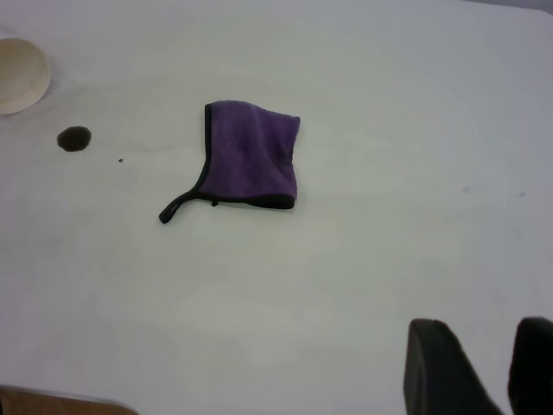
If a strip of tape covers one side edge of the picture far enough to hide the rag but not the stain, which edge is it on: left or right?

right

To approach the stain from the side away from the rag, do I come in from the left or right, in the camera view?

left

